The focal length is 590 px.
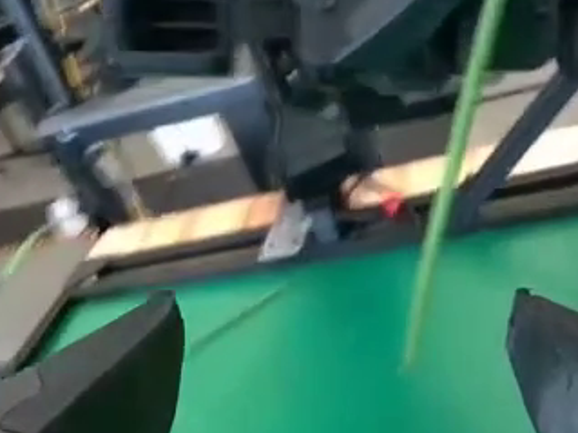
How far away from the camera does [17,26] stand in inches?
39.14

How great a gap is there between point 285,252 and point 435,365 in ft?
0.77

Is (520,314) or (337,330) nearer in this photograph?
(520,314)

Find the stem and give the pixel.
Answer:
[455, 138]

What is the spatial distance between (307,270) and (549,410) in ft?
1.84

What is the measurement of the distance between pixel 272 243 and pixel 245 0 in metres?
0.52

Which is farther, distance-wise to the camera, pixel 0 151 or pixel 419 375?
pixel 0 151

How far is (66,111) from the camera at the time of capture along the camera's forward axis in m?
1.04

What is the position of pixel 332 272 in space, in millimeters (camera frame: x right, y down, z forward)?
(47, 60, 632)

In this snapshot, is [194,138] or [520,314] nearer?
[520,314]

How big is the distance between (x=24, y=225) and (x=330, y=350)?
3115mm

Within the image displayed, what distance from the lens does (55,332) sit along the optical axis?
28.44 inches

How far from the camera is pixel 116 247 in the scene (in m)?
0.83

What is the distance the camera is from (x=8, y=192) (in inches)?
149.33

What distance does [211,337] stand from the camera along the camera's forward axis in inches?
24.12

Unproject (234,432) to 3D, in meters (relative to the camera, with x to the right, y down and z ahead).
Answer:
(-0.046, 0.183, 0.497)

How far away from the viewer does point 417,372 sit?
0.48 m

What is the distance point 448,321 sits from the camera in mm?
516
